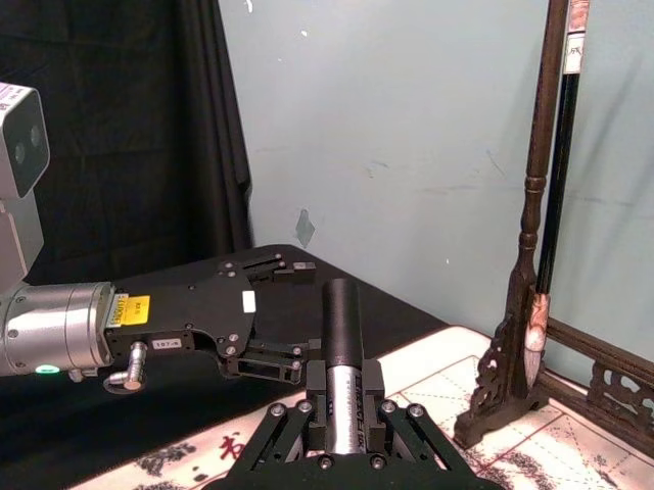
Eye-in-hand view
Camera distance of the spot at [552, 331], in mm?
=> 291 millimetres or so.
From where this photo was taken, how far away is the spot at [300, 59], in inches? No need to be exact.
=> It's roughly 25 inches from the lens.
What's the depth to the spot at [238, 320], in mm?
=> 266 millimetres.
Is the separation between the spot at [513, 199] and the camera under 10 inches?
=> Nope
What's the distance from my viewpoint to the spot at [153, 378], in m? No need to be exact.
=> Roughly 0.39 metres from the viewpoint.
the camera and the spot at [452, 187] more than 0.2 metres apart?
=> Yep
